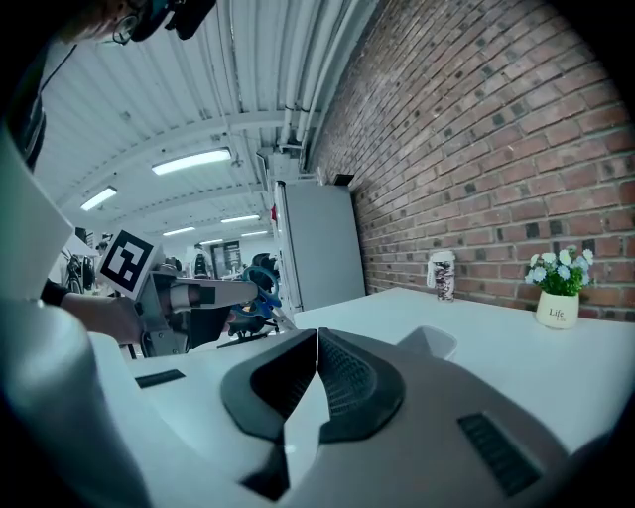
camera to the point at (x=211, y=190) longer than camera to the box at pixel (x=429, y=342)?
yes
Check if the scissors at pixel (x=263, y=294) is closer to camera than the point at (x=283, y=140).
yes
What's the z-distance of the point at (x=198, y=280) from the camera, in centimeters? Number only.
14.2
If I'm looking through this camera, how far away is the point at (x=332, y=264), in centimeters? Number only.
100.9
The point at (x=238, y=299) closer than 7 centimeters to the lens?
no
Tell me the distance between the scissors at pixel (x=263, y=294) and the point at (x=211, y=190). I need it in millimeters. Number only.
3858
